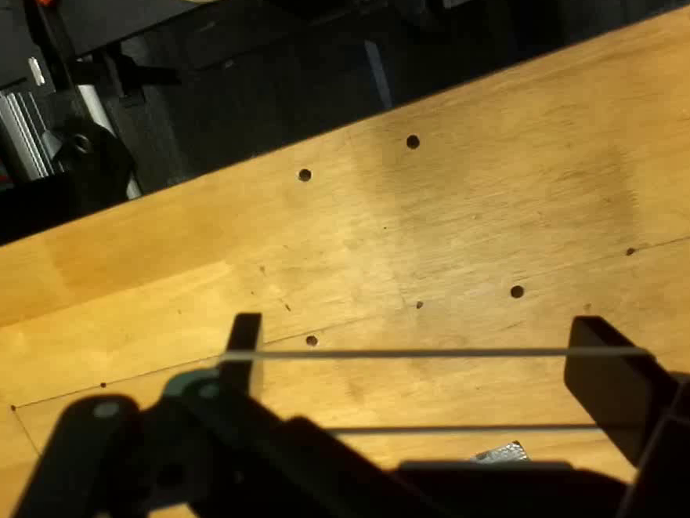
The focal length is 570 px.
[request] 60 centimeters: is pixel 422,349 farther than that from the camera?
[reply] No
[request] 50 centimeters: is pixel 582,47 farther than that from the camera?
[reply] No
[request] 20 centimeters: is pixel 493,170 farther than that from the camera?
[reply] Yes
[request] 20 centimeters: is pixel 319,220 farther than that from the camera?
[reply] Yes
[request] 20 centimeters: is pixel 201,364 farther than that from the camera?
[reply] Yes
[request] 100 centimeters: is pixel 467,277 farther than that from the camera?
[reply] No
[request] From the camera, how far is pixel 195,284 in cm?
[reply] Roughly 44.0 centimeters
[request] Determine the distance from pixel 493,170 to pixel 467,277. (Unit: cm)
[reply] Roughly 7.8 centimeters
